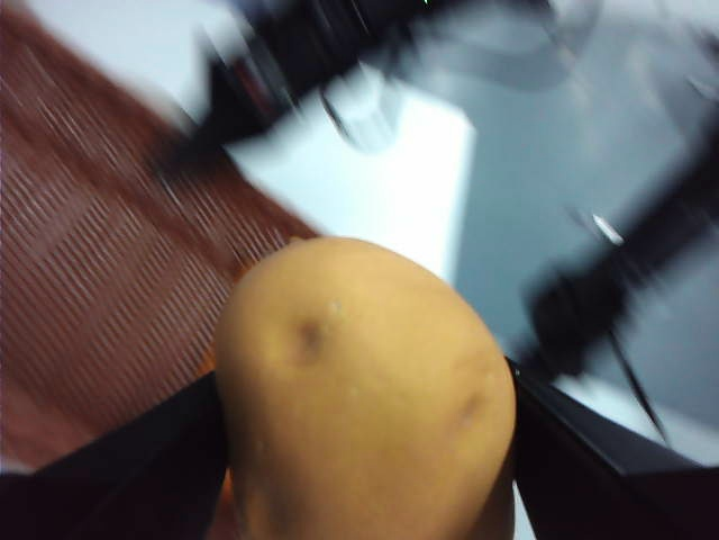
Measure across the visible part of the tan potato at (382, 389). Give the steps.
Actual span ≈ 5.8 cm
Edges: (219, 389), (512, 389)
Span in pixels = 512 − 219 = 293 px
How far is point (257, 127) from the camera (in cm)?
29.4
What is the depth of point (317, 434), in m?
0.085
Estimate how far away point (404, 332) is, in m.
0.089
